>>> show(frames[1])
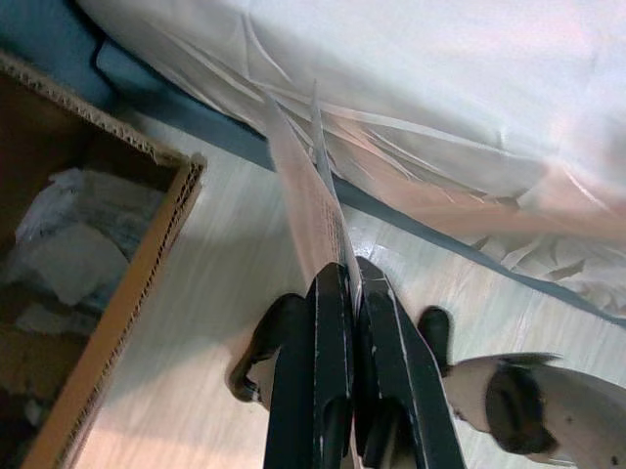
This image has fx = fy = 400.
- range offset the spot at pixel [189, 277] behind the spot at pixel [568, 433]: 34 centimetres
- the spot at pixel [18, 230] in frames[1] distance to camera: 51 centimetres
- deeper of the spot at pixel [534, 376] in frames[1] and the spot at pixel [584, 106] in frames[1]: the spot at pixel [534, 376] in frames[1]
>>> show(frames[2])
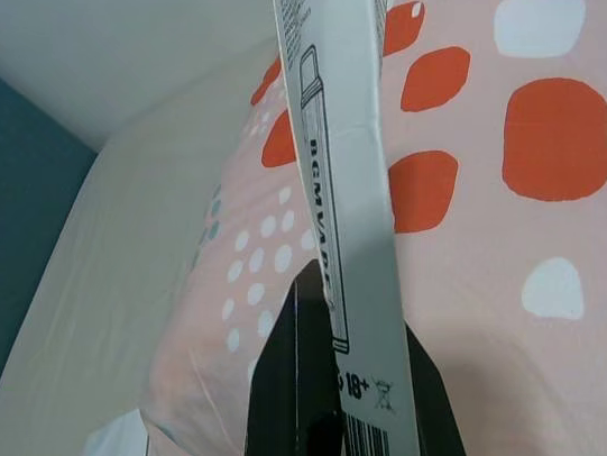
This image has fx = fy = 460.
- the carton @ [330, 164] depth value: 7 centimetres
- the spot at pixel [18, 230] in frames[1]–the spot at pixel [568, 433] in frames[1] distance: 63 centimetres
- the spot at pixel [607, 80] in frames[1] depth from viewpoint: 23 centimetres
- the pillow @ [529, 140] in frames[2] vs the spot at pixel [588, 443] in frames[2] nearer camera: the spot at pixel [588, 443] in frames[2]
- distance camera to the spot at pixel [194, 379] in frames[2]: 25 centimetres
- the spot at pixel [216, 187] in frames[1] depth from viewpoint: 62 centimetres
